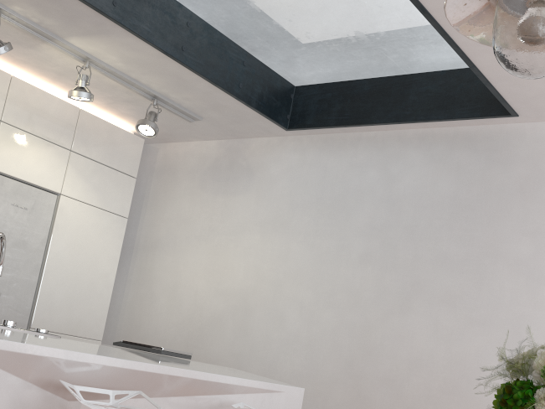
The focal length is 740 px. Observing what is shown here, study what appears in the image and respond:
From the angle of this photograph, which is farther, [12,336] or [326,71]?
[326,71]

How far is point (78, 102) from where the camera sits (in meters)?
5.20

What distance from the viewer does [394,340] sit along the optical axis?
4252mm

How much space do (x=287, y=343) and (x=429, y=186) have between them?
1.30 meters

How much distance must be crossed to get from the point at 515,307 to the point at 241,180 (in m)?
2.12

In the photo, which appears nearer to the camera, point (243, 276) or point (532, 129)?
point (532, 129)

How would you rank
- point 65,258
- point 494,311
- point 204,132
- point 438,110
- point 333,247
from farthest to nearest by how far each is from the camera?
point 204,132, point 65,258, point 333,247, point 438,110, point 494,311

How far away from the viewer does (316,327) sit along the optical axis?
4575 millimetres

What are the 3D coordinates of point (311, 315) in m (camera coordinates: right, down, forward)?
(0.24, 0.69, 4.62)

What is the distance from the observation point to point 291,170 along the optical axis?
198 inches

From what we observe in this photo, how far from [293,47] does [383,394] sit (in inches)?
81.9

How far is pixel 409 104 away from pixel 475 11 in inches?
113

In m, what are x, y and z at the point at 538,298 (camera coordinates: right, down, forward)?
(1.36, 0.49, 3.87)

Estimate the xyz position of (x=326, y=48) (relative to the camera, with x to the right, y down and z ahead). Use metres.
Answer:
(0.31, -0.91, 4.38)

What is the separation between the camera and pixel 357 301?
446 centimetres

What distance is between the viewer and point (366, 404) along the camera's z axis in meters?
4.24

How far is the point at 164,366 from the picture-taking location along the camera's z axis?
3.08m

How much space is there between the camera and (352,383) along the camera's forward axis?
433 centimetres

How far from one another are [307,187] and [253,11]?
4.24 feet

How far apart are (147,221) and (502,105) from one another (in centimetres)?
279

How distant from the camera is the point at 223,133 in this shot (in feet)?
17.5

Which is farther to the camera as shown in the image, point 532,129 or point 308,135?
point 308,135

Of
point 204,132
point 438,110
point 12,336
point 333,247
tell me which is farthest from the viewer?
point 204,132
